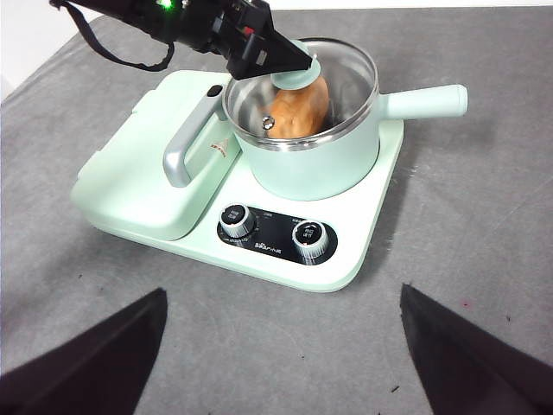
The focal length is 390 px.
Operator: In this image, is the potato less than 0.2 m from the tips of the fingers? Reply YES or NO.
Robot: NO
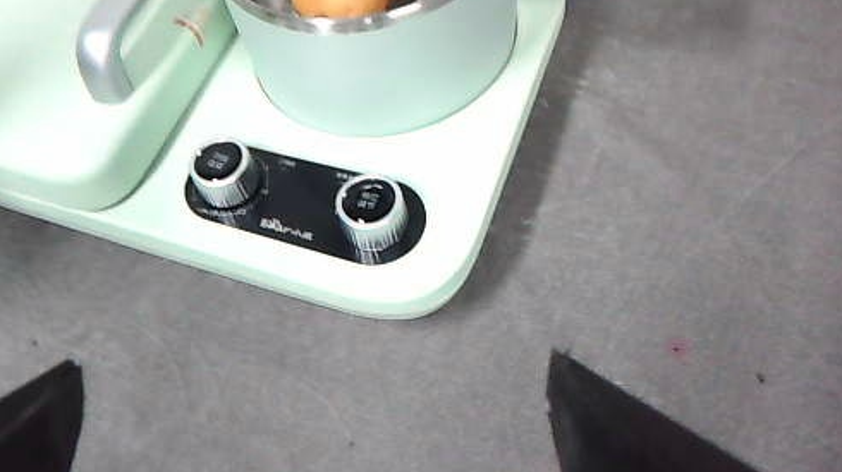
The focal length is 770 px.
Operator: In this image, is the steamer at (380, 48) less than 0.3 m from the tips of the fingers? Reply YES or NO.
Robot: YES
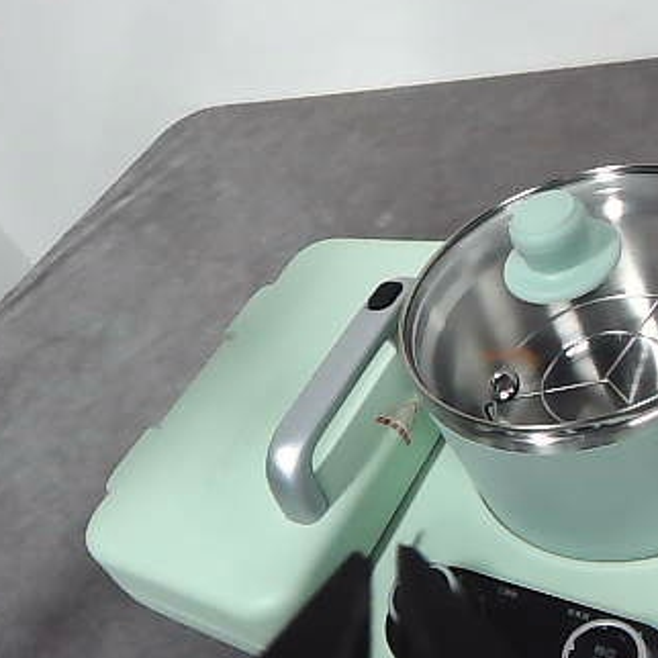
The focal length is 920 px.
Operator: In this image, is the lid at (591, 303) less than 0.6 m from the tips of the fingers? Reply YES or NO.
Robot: YES
